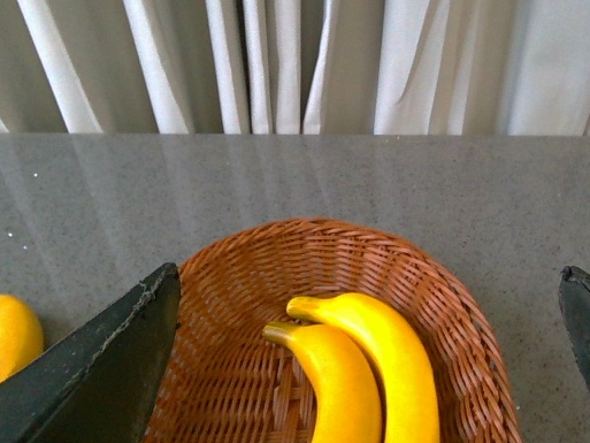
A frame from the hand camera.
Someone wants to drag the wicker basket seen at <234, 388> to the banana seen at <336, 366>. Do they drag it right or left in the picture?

right

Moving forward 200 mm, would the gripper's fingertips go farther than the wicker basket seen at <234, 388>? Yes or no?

yes

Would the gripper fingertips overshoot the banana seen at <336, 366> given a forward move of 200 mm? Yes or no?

yes

